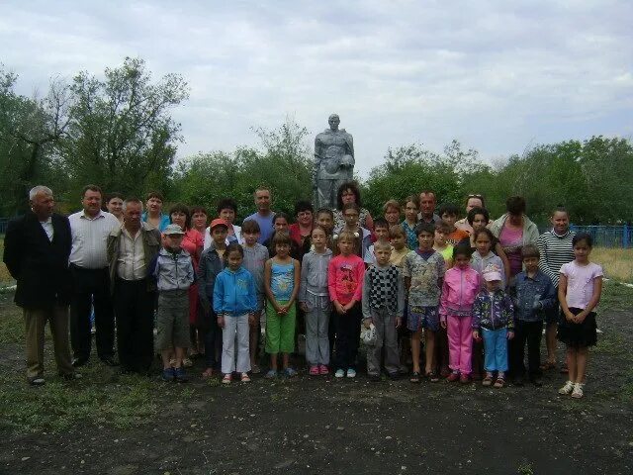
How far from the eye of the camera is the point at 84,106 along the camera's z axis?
106ft

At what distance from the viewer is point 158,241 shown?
241 inches

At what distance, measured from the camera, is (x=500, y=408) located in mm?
4957

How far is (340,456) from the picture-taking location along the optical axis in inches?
156

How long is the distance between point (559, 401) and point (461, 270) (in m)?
1.46

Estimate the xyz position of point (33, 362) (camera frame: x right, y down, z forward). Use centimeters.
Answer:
(-275, 122, 576)

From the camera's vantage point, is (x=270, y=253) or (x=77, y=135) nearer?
(x=270, y=253)

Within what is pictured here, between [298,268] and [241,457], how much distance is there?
2484 millimetres

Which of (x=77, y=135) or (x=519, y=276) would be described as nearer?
(x=519, y=276)

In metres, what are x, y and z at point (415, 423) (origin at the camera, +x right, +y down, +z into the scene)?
(0.77, 1.44, 4.60)

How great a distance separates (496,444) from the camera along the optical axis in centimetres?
414

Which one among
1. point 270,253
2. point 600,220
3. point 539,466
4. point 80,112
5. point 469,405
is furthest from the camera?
point 600,220

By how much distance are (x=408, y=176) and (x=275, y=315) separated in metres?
17.9

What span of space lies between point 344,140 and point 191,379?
7882 mm

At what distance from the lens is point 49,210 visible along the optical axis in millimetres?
5902

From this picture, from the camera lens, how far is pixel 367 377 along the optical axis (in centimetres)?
596

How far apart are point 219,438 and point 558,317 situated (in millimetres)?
3613

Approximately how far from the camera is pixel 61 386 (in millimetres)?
5629

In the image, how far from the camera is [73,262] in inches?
246

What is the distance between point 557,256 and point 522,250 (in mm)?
629

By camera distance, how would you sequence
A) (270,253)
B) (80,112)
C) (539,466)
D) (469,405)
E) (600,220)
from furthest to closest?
(600,220), (80,112), (270,253), (469,405), (539,466)

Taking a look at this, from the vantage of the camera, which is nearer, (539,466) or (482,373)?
(539,466)

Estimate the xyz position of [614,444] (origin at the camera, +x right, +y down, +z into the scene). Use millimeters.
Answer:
(2082, 1447, 4141)
